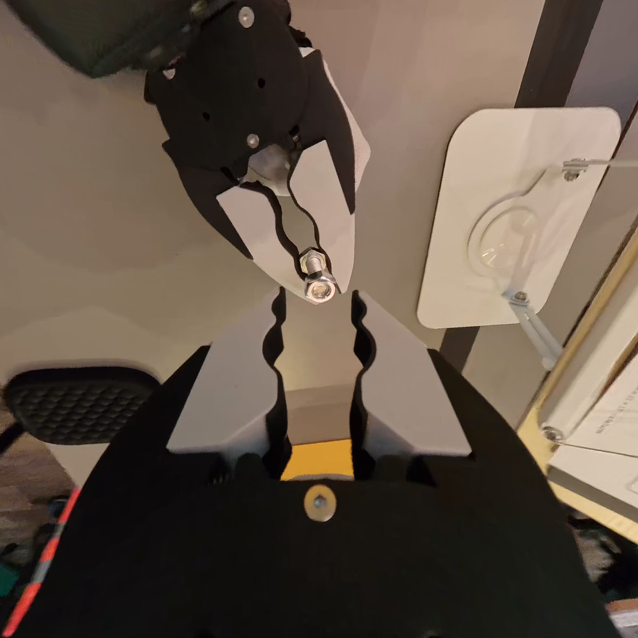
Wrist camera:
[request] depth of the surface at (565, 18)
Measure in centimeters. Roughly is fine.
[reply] About 21 centimeters
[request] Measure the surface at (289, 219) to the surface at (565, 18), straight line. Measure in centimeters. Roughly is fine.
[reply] About 27 centimeters
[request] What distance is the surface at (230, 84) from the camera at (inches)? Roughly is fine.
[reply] About 5 inches
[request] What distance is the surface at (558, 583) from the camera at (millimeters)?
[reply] About 44 millimeters
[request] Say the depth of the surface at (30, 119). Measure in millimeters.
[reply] About 217 millimeters
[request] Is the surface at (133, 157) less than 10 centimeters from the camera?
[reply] No
